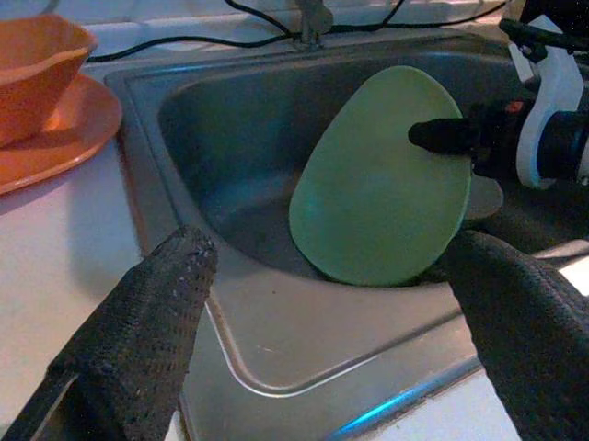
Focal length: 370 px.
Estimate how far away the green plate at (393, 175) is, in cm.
35.8
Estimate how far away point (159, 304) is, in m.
0.070
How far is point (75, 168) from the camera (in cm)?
25.1
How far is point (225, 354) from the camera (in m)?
0.147
